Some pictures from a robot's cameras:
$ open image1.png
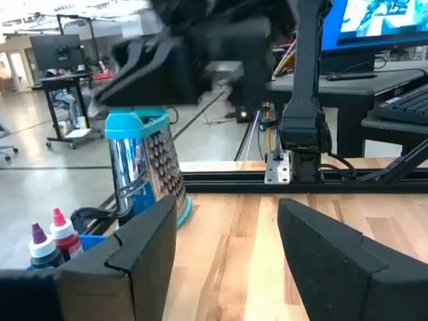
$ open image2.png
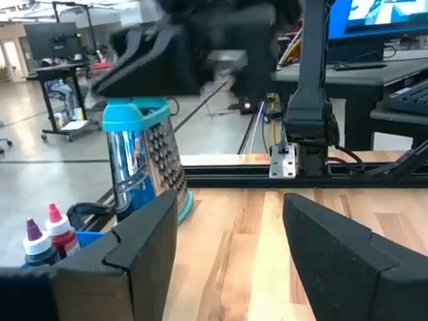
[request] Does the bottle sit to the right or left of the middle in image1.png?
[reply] left
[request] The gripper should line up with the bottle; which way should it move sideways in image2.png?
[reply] left
